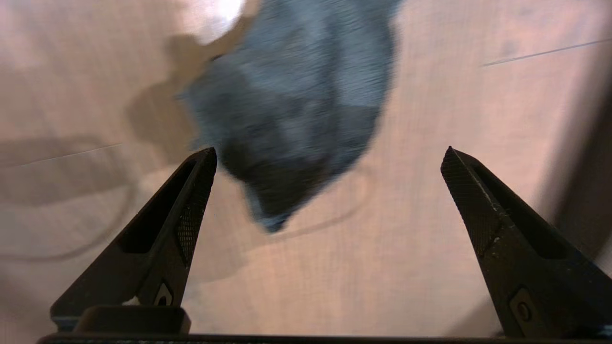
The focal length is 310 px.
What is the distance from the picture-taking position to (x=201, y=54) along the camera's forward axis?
188 mm

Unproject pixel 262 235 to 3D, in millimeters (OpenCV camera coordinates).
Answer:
(-36, 58, 273)

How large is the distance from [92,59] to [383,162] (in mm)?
216

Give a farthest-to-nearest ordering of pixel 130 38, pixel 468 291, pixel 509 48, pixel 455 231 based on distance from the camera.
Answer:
pixel 468 291 → pixel 455 231 → pixel 509 48 → pixel 130 38

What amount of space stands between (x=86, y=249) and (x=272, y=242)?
0.146m

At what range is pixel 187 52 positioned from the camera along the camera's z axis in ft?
0.609

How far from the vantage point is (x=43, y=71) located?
0.173m

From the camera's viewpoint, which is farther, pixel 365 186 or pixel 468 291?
pixel 468 291

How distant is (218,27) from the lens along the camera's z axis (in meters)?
0.183

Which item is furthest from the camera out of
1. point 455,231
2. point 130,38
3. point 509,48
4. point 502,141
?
point 455,231

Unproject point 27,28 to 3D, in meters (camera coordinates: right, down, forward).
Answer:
(-0.145, -0.074, 0.162)

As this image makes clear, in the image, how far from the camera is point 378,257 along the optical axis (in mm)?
330

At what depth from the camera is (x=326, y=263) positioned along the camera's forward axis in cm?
31.3

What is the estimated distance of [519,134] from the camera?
266 mm

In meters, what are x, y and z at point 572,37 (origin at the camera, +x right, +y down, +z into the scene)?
(0.201, -0.098, 0.225)

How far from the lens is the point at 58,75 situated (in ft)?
0.576

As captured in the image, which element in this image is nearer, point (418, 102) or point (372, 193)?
point (418, 102)

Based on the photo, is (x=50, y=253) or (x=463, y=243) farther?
(x=463, y=243)

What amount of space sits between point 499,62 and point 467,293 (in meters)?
0.318

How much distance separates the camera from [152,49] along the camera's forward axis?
0.592ft

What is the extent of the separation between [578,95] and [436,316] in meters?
0.325

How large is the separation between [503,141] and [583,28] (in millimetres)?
96

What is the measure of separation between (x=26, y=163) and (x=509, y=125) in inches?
14.22
